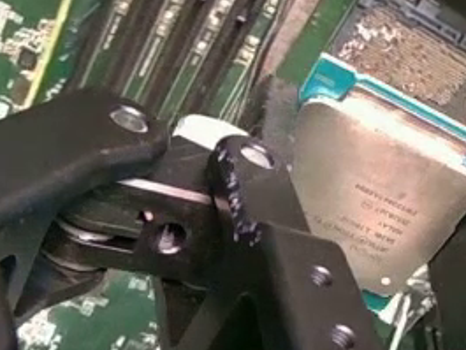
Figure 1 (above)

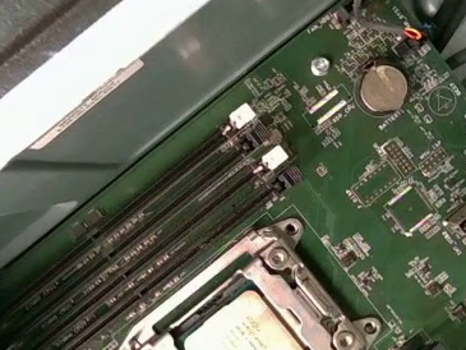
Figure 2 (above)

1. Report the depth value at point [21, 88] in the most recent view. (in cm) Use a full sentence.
The depth at point [21, 88] in the most recent view is 7 centimeters.
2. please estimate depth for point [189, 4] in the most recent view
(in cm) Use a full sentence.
Point [189, 4] in the most recent view has a depth from the camera of 7 centimeters.
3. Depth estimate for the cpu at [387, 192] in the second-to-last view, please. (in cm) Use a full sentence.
In camera coordinates, the cpu at [387, 192] in the second-to-last view has a depth of 14 centimeters.
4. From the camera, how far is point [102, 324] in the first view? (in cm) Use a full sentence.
Point [102, 324] in the first view sits 23 centimeters from the camera.
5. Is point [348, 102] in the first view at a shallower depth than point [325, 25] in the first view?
Yes.
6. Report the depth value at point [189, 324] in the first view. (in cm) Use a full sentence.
The distance between the lens and point [189, 324] in the first view is 10 centimeters.
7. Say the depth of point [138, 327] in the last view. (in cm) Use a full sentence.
The depth of point [138, 327] in the last view is 22 centimeters.
